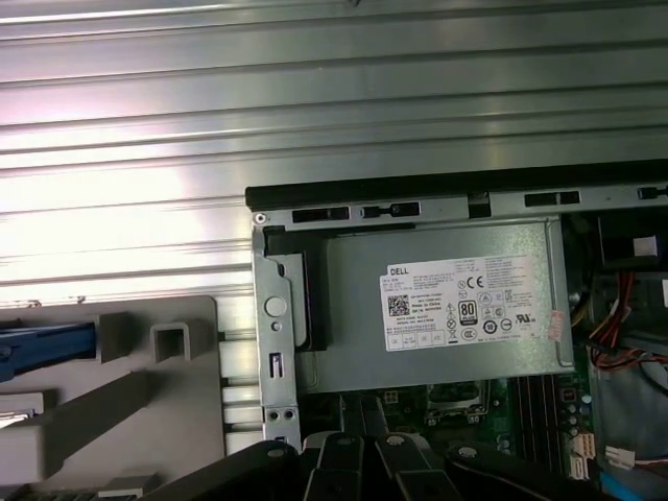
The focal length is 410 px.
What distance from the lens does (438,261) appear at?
20.5 cm

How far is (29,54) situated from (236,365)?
0.339 m

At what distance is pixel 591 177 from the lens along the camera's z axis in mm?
197

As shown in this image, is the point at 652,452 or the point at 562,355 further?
the point at 652,452

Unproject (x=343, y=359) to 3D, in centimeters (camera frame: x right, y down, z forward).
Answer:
(0.5, 5.1, 20.3)

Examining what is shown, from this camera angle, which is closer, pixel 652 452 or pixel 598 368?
pixel 598 368

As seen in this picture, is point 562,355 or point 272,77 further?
point 272,77

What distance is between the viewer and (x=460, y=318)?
204 millimetres

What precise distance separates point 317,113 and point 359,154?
2.10 inches

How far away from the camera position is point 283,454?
0.100m

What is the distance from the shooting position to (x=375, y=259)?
20.5 cm

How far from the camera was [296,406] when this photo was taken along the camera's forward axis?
0.188m

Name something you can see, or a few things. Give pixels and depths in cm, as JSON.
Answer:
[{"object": "big grey metal power-supply box", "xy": [438, 365], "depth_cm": 20.3}, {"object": "disk", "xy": [42, 348], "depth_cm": 26.2}, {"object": "white rectangular paper sticker", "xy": [472, 303], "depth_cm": 20.4}]

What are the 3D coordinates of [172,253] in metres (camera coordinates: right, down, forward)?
(-0.142, -0.002, 0.364)

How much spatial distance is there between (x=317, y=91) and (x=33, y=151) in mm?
262

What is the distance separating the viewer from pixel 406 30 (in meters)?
0.375

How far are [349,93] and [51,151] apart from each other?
0.273 m

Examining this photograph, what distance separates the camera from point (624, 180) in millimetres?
198
